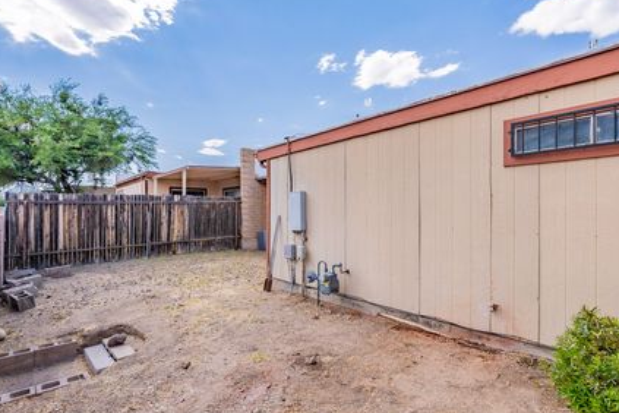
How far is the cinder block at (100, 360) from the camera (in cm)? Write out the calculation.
Edges: (87, 346), (102, 371)
Actual size ≈ 27.1 cm
Apparent size = √((102 - 87)² + (371 - 346)²) = 29 px
Focal length ≈ 330 px
Depth = focal length × actual size / apparent size = 330 × 27.1 / 29 = 308.4 cm
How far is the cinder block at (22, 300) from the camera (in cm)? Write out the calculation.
Edges: (7, 301), (35, 301)
Actual size ≈ 38.6 cm
Apparent size = 35 - 7 = 28 px
Depth = focal length × actual size / apparent size = 330 × 38.6 / 28 = 454.9 cm
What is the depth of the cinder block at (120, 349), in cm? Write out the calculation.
Edges: (110, 336), (121, 359)
Actual size ≈ 25.3 cm
Apparent size = √((121 - 110)² + (359 - 336)²) = 25 px
Depth = focal length × actual size / apparent size = 330 × 25.3 / 25 = 334.0 cm
